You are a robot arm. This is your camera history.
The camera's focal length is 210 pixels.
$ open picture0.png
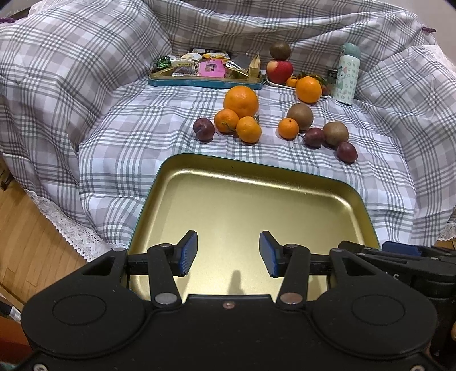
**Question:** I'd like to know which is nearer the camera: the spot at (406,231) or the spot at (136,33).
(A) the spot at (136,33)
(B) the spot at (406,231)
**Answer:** (B) the spot at (406,231)

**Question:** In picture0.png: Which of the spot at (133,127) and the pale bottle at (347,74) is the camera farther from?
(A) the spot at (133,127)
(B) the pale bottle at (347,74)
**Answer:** (B) the pale bottle at (347,74)

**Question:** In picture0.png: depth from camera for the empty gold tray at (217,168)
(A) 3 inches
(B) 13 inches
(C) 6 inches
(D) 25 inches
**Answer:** (B) 13 inches

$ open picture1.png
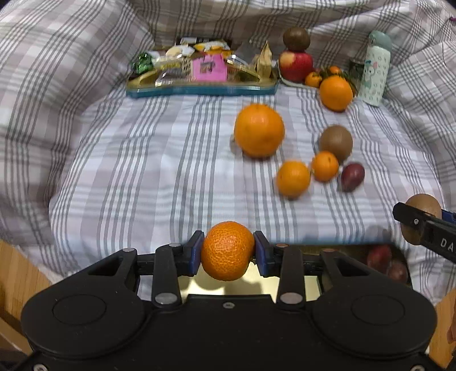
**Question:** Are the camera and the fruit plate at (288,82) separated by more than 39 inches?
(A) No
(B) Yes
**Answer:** (A) No

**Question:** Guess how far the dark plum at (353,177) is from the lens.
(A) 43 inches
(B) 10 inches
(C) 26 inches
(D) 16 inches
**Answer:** (B) 10 inches

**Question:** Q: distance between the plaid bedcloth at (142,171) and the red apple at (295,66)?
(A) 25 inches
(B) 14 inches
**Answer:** (B) 14 inches

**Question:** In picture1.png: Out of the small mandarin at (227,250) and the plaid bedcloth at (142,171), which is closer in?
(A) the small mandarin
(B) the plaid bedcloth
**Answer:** (A) the small mandarin

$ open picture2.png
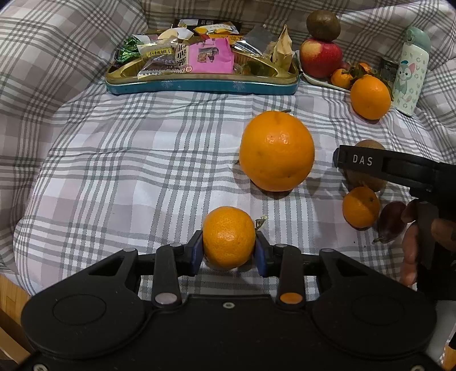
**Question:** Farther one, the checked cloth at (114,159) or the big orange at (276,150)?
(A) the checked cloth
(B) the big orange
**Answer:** (A) the checked cloth

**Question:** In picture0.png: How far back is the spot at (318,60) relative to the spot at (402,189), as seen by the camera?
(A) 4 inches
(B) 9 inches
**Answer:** (B) 9 inches

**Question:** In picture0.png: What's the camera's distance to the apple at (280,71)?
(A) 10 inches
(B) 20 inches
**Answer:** (B) 20 inches

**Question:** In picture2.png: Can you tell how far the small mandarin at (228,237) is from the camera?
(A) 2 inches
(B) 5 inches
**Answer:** (B) 5 inches

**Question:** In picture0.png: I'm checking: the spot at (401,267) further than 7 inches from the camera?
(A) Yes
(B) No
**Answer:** (B) No

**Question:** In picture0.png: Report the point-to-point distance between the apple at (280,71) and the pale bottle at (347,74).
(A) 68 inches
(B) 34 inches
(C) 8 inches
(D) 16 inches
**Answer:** (C) 8 inches

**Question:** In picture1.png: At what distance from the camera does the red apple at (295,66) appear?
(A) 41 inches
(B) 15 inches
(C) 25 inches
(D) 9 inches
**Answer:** (B) 15 inches

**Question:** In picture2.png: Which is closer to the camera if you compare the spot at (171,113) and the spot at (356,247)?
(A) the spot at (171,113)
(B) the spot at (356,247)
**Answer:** (B) the spot at (356,247)

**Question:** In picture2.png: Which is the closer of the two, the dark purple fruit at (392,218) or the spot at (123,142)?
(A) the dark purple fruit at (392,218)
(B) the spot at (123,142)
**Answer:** (A) the dark purple fruit at (392,218)

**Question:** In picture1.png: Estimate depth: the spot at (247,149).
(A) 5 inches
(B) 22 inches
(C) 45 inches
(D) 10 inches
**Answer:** (D) 10 inches

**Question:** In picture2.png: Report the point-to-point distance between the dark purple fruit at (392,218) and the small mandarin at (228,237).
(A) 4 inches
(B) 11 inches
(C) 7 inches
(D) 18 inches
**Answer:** (C) 7 inches

